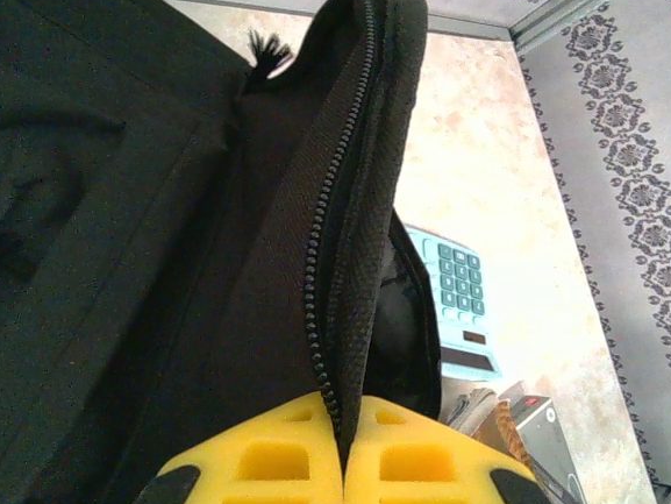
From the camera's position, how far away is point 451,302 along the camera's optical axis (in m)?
0.45

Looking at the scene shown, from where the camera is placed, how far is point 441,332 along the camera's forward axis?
0.43 metres

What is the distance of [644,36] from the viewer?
1.955 ft

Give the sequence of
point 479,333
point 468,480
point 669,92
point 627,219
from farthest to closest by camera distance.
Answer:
1. point 627,219
2. point 669,92
3. point 479,333
4. point 468,480

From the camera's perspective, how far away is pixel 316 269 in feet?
0.29

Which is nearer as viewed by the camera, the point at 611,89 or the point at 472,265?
the point at 472,265

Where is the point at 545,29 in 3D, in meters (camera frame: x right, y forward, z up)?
(0.319, 0.682, 0.336)

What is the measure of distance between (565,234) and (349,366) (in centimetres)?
64.4

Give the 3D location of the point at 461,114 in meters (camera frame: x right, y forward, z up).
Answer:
(0.155, 0.561, 0.169)

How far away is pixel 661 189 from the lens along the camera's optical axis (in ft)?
2.01

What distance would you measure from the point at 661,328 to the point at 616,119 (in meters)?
0.31

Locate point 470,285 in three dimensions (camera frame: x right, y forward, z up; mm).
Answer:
(142, 481, -36)

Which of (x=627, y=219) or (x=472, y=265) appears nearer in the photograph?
(x=472, y=265)

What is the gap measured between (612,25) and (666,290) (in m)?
0.38

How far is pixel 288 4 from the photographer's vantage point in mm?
450

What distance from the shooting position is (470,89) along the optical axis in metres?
0.58

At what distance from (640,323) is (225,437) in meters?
0.76

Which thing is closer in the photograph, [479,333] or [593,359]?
[479,333]

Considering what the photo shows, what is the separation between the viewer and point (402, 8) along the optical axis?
0.344 feet

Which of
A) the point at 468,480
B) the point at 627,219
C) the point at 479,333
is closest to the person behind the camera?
the point at 468,480

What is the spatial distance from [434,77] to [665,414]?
59.3cm

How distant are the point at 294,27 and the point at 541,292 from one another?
0.43 meters

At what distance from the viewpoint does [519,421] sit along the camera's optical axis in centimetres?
46.7
